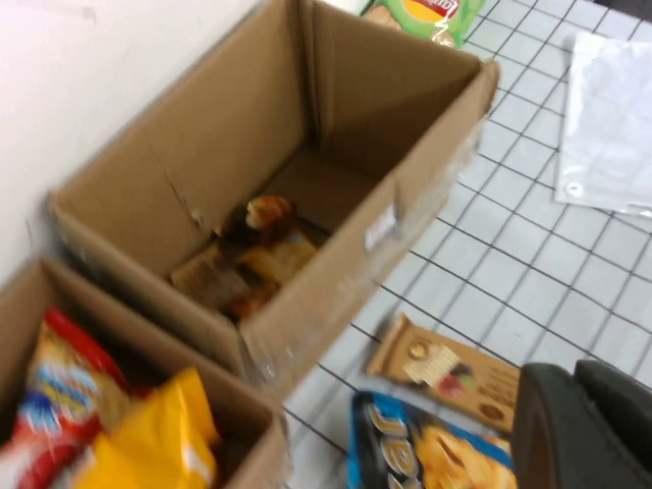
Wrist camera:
Tell me which of point x=623, y=272 and point x=578, y=134 sits nearer to the lens. Answer in a sentence.
It's point x=623, y=272.
Tell me which of the snack at x=255, y=251 and point x=170, y=364 sits nearer to the lens. Answer in a sentence.
It's point x=170, y=364.
Tell me which of point x=90, y=379 and point x=513, y=389 sits nearer to the lens. Answer in a sentence.
It's point x=90, y=379.
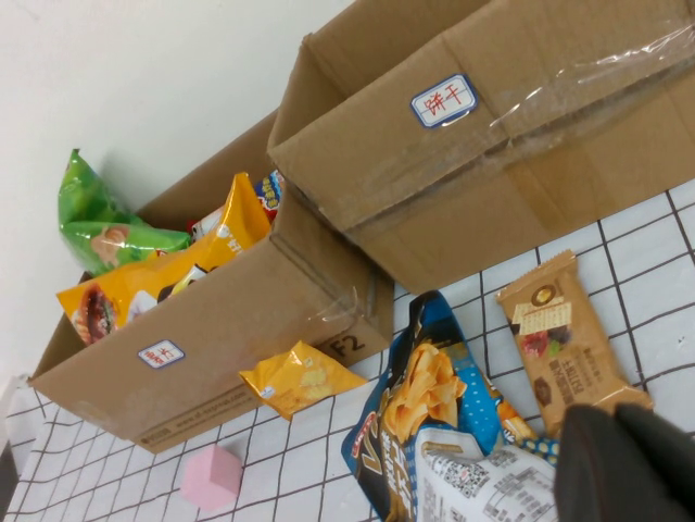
Tell me which of point x=669, y=448 and point x=431, y=195 sits nearer to the lens. Answer in a sentence.
It's point x=669, y=448.
Tell me which of point x=504, y=224 and the blue bag at x=434, y=413 sits nearer to the lens. Answer in a sentence.
It's the blue bag at x=434, y=413.
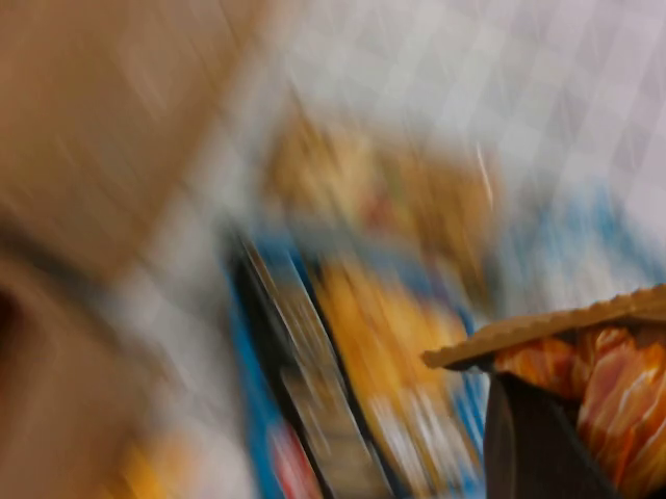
Tell me which of point x=556, y=439 and point x=153, y=222 sits nearer to the lens. Answer in a sentence.
It's point x=556, y=439.
Tell me which of the orange packet at x=614, y=379 and point x=615, y=164 sits nearer to the lens. Answer in a sentence.
It's the orange packet at x=614, y=379.
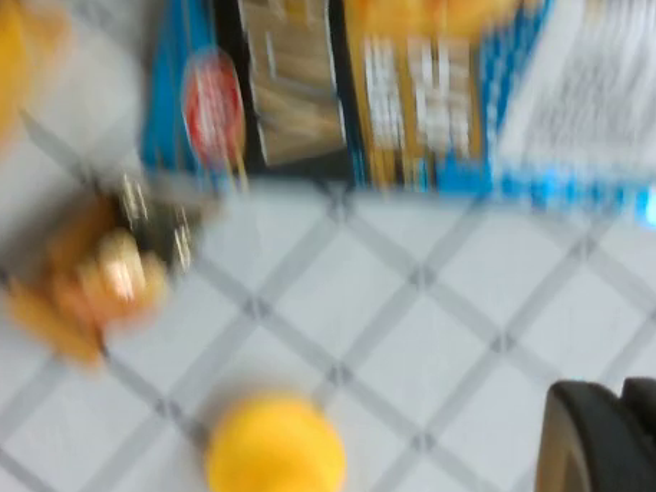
Tell me which of point x=652, y=442 and the yellow rubber duck at x=274, y=471 sits nearer to the lens. Answer in a sentence.
It's point x=652, y=442.
